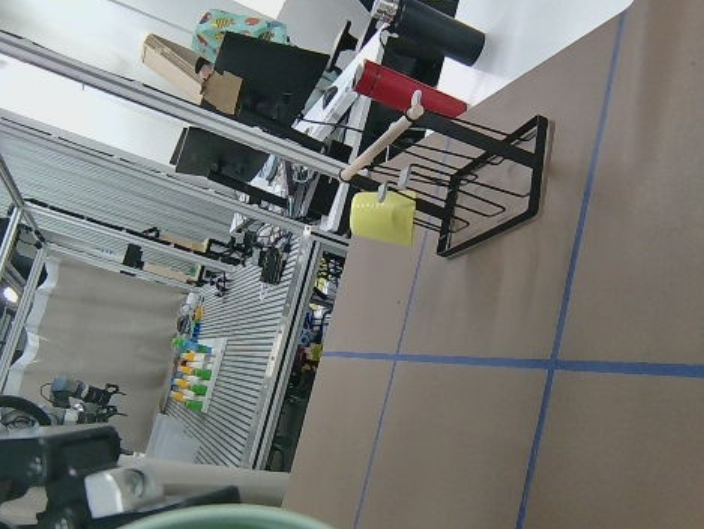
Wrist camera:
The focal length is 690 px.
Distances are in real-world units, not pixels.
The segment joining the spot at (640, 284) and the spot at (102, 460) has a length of 50.1 centimetres.
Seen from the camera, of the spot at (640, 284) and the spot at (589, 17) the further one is the spot at (589, 17).
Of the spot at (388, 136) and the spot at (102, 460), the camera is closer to the spot at (102, 460).
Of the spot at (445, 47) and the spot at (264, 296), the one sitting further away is the spot at (264, 296).
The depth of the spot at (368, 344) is 120.0 centimetres.
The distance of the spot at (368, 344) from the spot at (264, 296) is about 117.9 centimetres.
